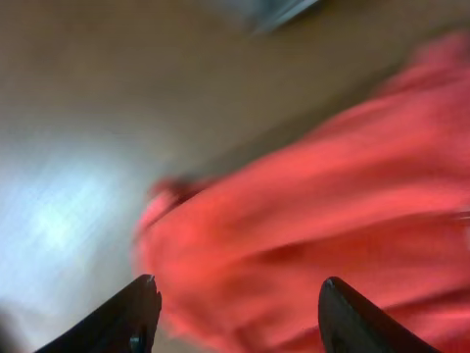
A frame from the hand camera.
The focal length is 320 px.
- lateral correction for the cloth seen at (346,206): right
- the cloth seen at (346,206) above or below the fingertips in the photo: above
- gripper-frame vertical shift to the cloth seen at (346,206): 4.3 cm down
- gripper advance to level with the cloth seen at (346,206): 12.6 cm
